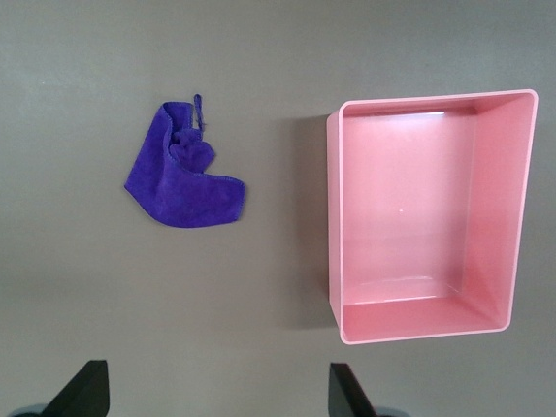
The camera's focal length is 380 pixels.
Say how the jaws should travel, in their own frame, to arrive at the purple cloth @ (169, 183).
left: 9.6 centimetres, up: 8.8 centimetres, forward: 37.5 centimetres

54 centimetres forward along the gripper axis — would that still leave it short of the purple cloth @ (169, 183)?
no

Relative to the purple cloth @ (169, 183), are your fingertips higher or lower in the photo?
lower

